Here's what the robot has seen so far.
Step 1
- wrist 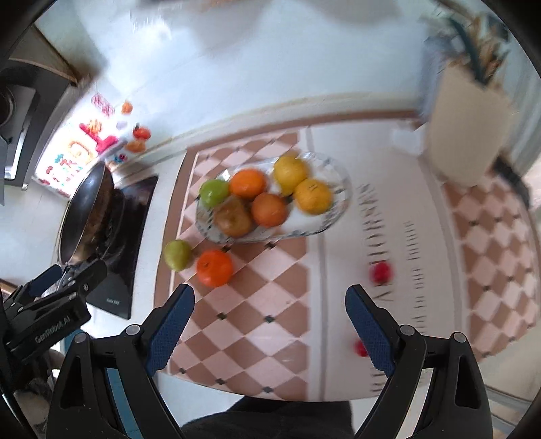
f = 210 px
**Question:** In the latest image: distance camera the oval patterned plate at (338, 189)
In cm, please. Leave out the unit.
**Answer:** 32.6

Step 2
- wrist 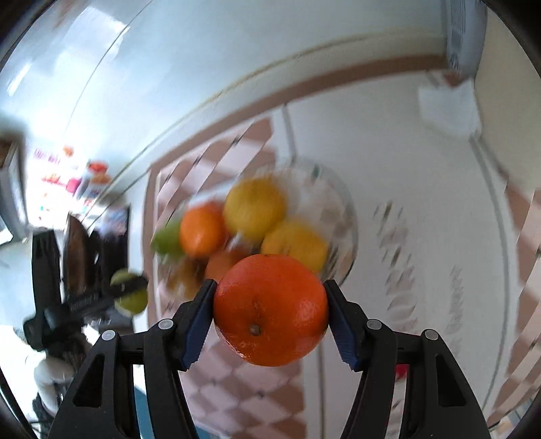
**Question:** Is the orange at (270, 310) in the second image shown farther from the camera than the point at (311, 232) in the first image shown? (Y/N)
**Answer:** N

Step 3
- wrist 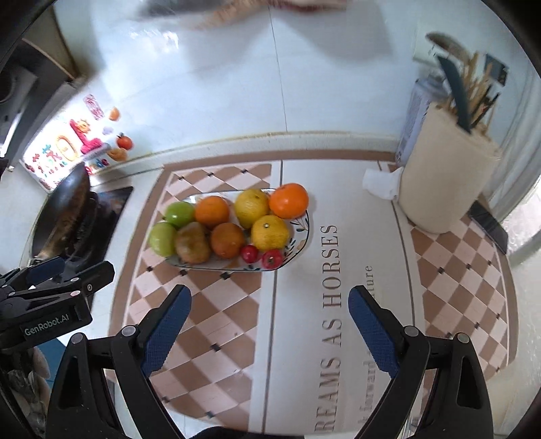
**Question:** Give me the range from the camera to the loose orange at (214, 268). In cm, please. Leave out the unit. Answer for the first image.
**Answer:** 31.0

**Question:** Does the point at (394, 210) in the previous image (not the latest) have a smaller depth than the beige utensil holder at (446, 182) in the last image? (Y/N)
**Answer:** Y

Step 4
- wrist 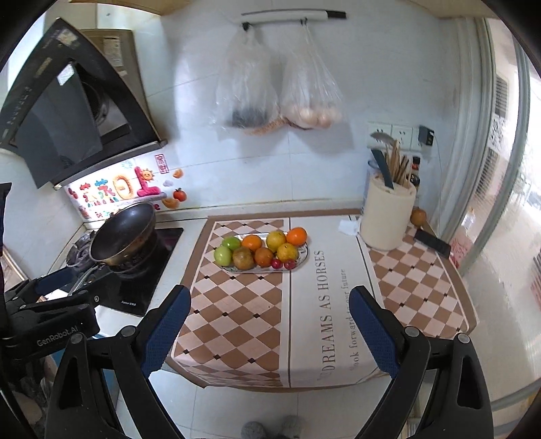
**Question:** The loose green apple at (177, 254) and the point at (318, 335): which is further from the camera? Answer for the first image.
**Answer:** loose green apple at (177, 254)

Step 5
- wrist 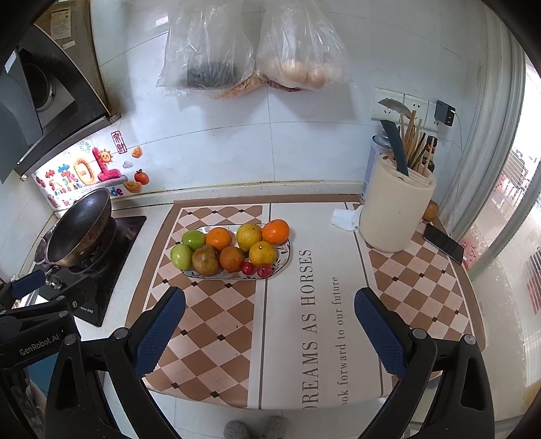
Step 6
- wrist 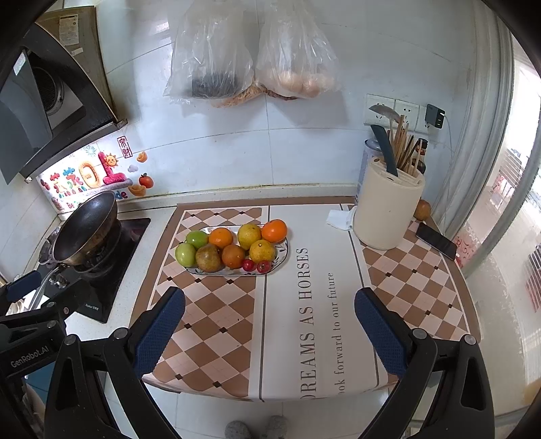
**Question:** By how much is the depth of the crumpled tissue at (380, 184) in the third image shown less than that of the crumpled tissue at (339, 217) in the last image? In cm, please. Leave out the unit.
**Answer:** 20.5

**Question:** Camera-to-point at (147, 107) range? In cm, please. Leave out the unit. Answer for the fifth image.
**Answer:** 41.9

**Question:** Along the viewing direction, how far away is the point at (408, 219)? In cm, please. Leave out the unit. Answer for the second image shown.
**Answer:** 16.8

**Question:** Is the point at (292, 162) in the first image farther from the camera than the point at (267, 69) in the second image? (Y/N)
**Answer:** Y

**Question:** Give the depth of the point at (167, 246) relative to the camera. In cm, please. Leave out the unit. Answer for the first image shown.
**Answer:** 35.2

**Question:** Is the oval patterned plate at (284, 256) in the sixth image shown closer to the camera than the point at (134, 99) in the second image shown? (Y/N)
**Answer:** N

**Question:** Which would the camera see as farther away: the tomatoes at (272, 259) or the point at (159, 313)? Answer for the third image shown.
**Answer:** tomatoes at (272, 259)

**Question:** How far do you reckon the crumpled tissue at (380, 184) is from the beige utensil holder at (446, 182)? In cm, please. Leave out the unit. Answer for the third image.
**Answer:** 15.5

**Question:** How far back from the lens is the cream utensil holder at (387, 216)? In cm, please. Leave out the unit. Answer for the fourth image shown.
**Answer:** 51.9

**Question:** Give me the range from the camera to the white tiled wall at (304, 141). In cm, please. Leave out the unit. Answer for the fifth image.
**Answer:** 51.5

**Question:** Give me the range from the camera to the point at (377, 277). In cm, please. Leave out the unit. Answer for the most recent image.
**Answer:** 44.5

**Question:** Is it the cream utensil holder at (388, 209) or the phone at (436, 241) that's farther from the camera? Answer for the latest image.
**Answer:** phone

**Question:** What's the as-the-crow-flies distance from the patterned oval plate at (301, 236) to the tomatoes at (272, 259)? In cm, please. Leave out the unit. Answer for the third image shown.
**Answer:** 6.6

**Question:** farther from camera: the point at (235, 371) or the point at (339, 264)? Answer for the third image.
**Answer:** point at (339, 264)

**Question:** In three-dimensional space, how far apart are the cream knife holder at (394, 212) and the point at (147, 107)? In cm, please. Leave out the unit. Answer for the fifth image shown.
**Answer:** 65.8

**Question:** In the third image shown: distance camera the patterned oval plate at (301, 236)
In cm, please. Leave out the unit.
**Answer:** 32.8

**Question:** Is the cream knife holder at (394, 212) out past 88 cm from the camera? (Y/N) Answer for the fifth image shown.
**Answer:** N

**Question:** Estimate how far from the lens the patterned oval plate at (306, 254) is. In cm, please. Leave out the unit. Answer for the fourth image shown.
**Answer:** 59.2

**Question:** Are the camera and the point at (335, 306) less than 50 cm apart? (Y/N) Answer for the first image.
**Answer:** Y

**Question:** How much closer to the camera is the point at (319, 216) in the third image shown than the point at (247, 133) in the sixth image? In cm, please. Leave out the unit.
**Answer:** 15.7

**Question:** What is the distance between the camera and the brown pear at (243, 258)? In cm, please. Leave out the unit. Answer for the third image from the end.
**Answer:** 56.4

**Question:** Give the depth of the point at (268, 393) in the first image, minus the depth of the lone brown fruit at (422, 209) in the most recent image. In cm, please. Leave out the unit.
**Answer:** -27.7

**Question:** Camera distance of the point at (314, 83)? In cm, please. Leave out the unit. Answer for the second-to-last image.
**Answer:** 31.4

